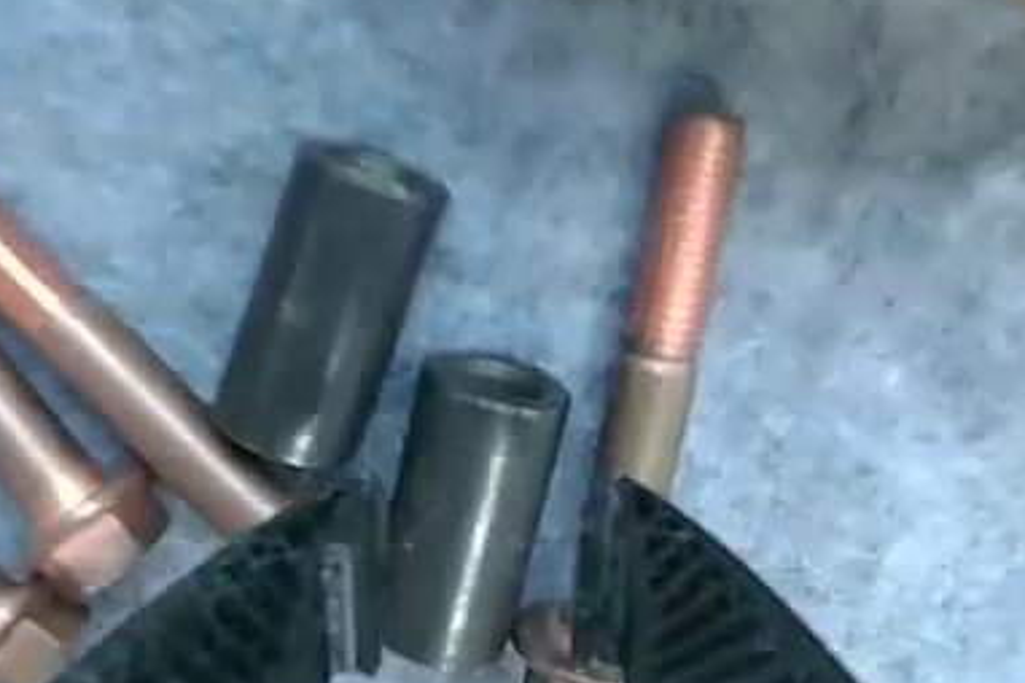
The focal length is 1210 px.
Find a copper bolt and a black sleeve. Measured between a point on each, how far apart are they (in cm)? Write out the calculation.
Copper bolt: at (655, 353), depth ≈ 14.1 cm
Black sleeve: at (474, 485), depth ≈ 13.7 cm
Gap across the image ≈ 2.6 cm
Depth gap = 14.1 - 13.7 = 0.4 cm
Distance = √(gap across the image² + depth gap²) = √(2.6² + 0.4²) = 2.6 cm
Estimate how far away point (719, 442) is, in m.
0.152
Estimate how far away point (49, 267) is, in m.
0.145
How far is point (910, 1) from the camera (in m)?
0.139
